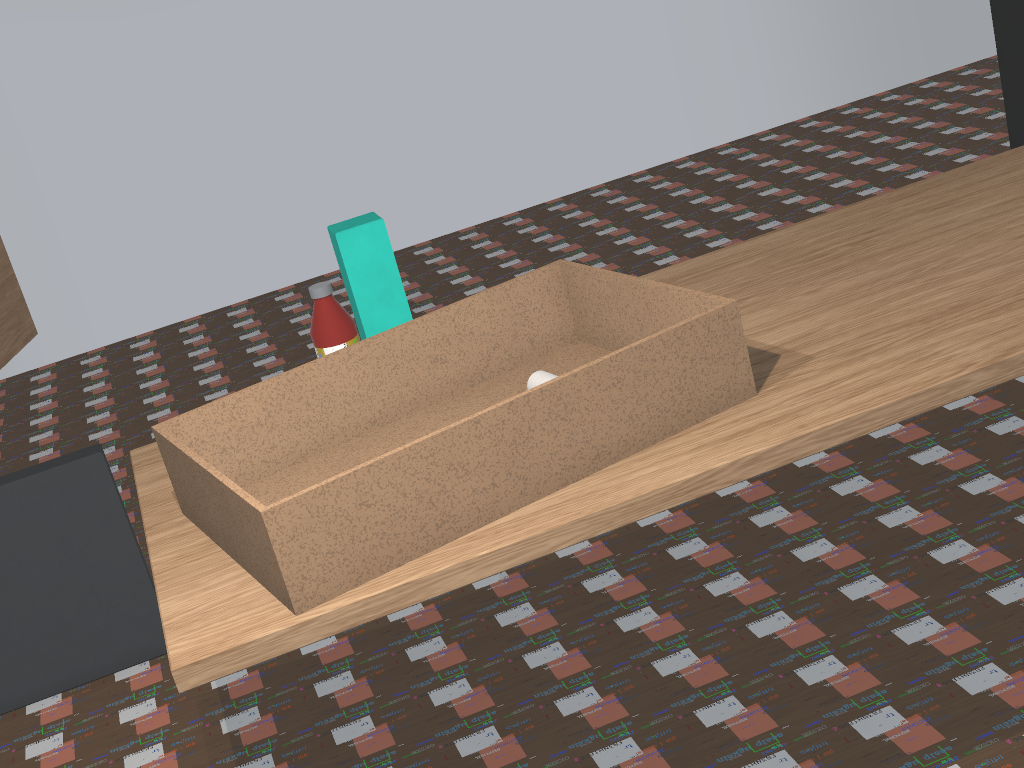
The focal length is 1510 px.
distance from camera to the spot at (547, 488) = 1.65 meters.
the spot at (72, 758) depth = 3.10 meters.
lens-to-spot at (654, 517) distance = 3.45 meters.
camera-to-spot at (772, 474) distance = 3.51 meters.
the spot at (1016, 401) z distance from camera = 3.54 meters.
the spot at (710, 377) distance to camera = 1.73 meters.
